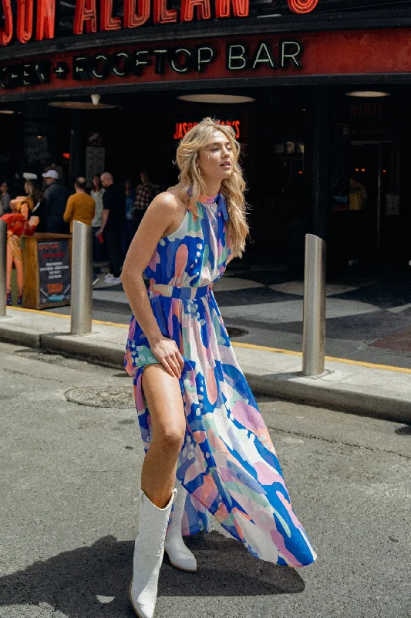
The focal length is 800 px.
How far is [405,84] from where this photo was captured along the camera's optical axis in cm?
1180

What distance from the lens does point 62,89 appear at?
44.1ft

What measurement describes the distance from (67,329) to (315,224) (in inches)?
208

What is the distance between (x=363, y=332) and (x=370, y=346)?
0.76 meters

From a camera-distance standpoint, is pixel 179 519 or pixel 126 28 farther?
pixel 126 28

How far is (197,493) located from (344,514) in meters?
1.01

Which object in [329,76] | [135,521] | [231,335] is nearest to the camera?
[135,521]

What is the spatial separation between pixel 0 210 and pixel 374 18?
849cm

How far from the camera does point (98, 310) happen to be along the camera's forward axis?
10.1 m

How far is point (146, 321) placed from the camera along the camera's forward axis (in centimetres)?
307

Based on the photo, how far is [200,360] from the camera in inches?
128

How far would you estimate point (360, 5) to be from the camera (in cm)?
1090

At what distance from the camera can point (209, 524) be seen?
362 centimetres

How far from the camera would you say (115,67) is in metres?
12.7

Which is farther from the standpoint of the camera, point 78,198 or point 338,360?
point 78,198

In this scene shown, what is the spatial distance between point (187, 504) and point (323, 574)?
648 millimetres

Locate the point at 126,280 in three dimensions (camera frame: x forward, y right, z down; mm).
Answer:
(3096, -307, -109)

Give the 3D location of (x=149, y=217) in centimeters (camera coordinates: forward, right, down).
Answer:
(306, -21, -35)

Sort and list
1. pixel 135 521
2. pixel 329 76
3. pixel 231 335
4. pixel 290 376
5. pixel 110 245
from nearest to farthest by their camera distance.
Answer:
1. pixel 135 521
2. pixel 290 376
3. pixel 231 335
4. pixel 329 76
5. pixel 110 245

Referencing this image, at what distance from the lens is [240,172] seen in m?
3.36

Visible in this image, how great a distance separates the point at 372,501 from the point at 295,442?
1089 mm

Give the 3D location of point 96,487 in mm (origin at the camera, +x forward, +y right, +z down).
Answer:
(4305, -585, 957)

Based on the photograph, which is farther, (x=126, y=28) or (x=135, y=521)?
(x=126, y=28)
